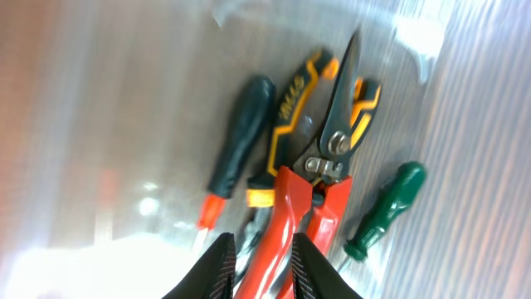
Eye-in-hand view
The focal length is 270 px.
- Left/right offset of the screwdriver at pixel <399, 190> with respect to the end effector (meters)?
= right 0.083
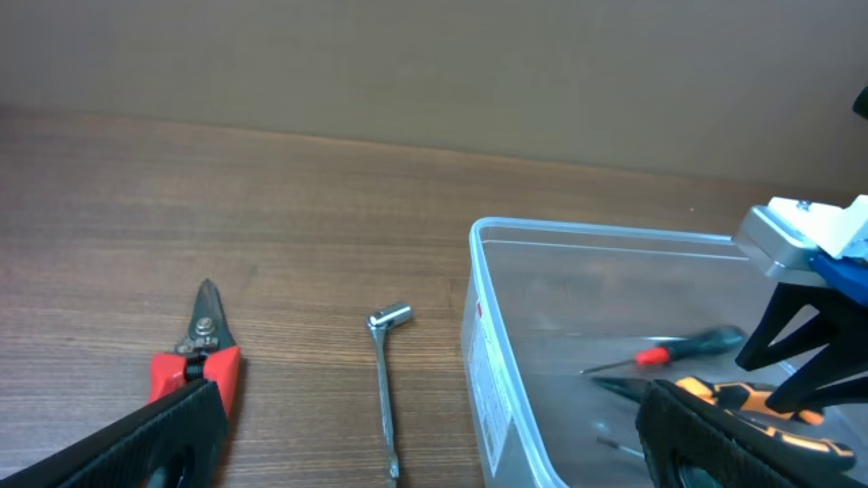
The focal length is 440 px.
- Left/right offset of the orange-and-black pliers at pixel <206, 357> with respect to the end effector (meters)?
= left 0.142
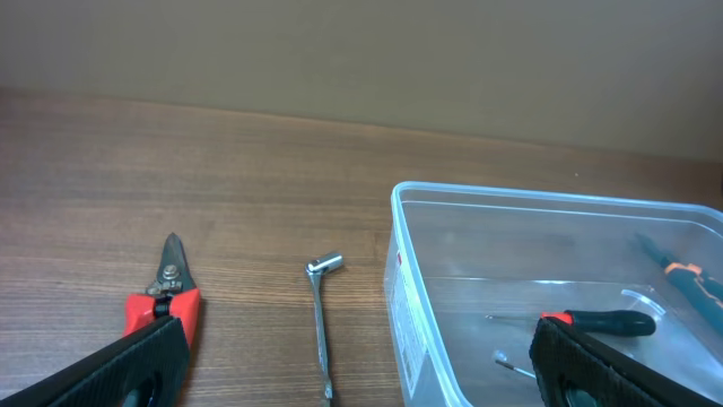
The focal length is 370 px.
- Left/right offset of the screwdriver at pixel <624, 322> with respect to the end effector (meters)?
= right 0.225
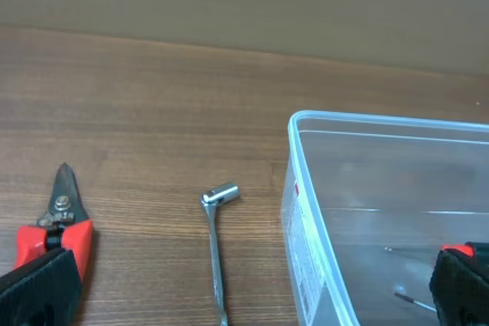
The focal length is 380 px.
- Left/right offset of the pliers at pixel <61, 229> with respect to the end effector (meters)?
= left 0.144
